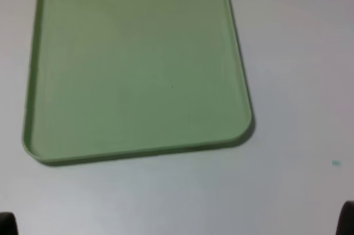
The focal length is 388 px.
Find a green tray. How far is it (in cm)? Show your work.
Pixel: (38, 140)
Edge pixels: (29, 75), (244, 75)
Apparent size = 244 - 29 = 215 px
Physical size ≈ 27.2 cm
Distance = focal length × physical size / apparent size = 388 × 27.2 / 215 = 49.1 cm
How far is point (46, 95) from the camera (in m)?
0.493
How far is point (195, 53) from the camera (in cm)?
50.3
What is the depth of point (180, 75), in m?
0.488
